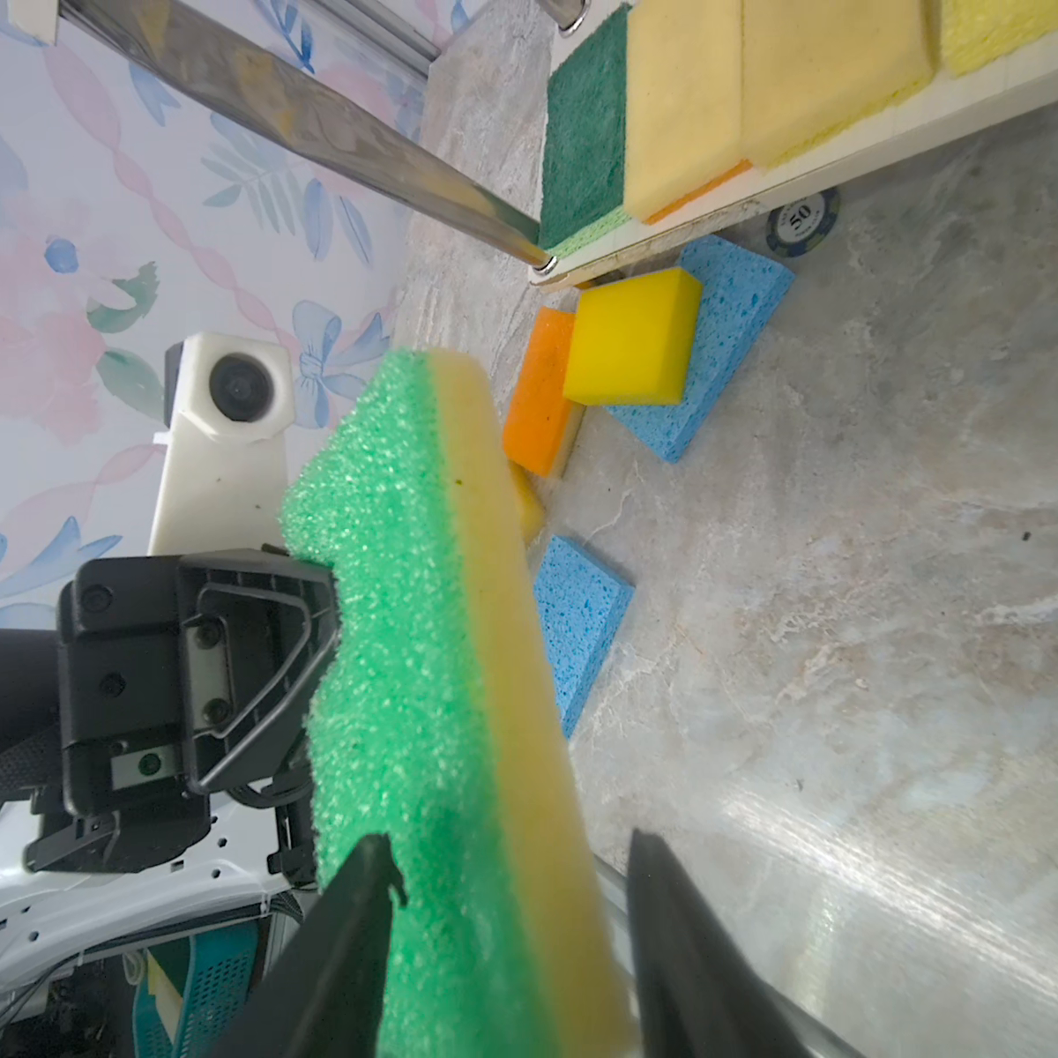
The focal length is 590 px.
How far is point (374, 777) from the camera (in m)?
0.116
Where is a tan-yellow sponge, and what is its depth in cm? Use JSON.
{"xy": [986, 31], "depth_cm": 20.7}
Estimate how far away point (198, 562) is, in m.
0.173
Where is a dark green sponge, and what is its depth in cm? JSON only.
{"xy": [585, 85], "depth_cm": 36.2}
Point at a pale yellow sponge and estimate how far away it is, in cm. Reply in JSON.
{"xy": [832, 56], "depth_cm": 24.3}
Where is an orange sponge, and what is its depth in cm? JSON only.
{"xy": [545, 420], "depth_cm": 45.7}
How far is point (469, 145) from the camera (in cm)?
63.8
